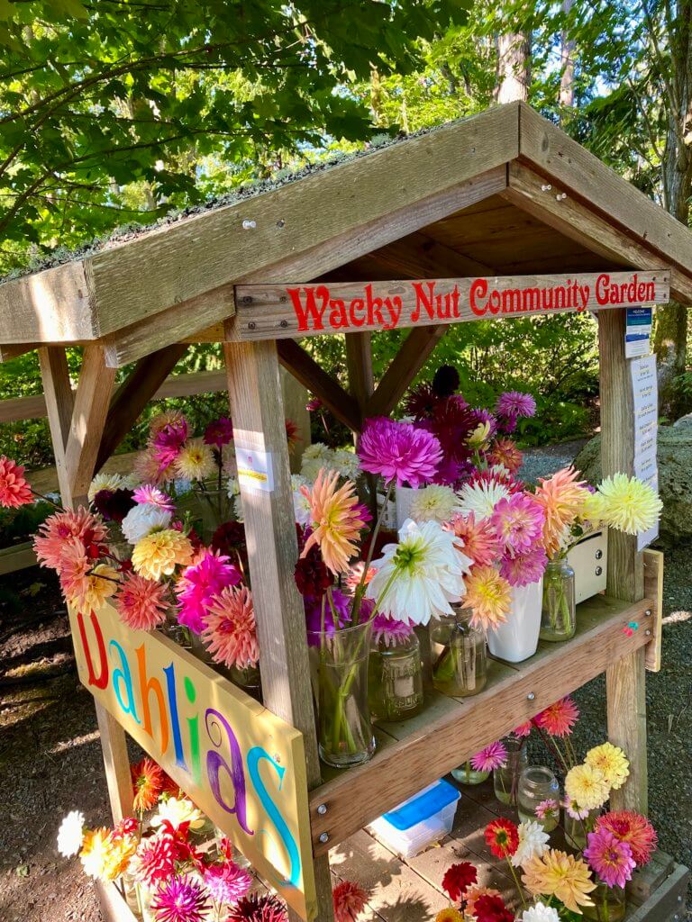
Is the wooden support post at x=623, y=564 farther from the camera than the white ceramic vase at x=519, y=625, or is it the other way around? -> The wooden support post.
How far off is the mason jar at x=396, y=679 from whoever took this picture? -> 151 cm.
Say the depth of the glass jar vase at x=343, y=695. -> 139 cm.
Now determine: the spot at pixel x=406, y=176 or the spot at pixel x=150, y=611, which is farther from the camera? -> The spot at pixel x=150, y=611.
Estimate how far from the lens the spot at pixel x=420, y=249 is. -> 210 cm.
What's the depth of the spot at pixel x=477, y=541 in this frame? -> 144 cm.
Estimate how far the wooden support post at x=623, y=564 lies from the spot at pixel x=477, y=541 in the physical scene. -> 62 cm.
